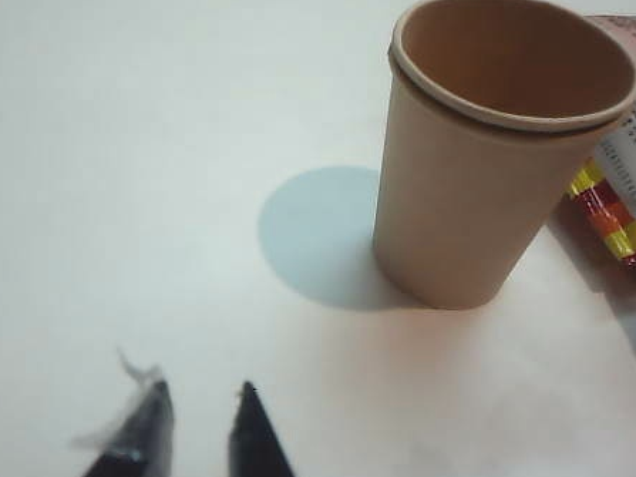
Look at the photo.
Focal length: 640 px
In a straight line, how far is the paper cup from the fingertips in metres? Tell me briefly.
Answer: roughly 0.120 m
